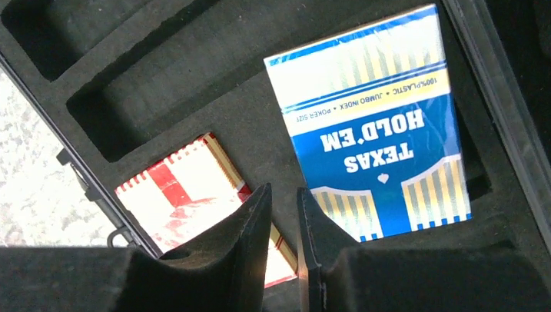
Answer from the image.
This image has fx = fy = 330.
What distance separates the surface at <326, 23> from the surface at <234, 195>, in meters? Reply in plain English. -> I'd say 0.096 m.
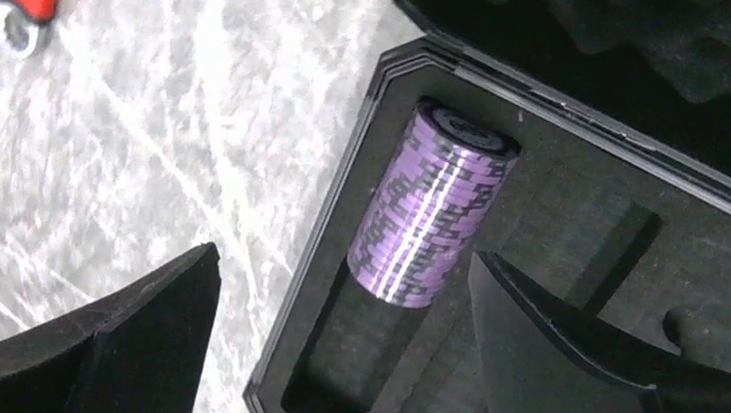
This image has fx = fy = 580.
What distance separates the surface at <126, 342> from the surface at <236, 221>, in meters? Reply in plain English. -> I'd say 0.232 m.
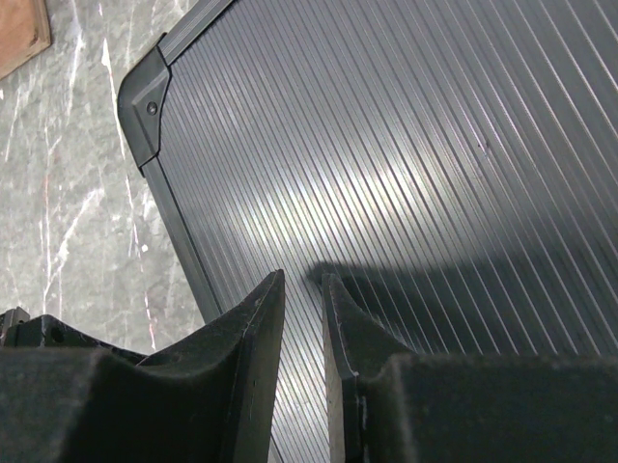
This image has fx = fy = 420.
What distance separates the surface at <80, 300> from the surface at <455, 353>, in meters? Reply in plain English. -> I'd say 0.388 m.
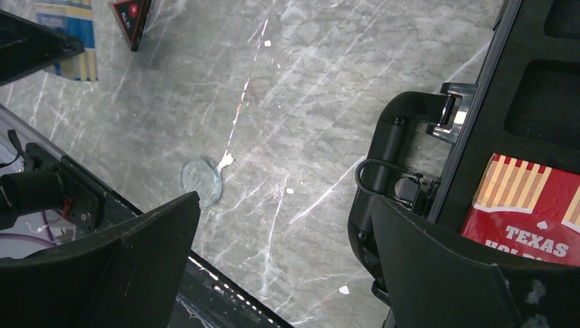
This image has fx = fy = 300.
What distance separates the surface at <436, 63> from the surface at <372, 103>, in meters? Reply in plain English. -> I'd say 0.055 m.
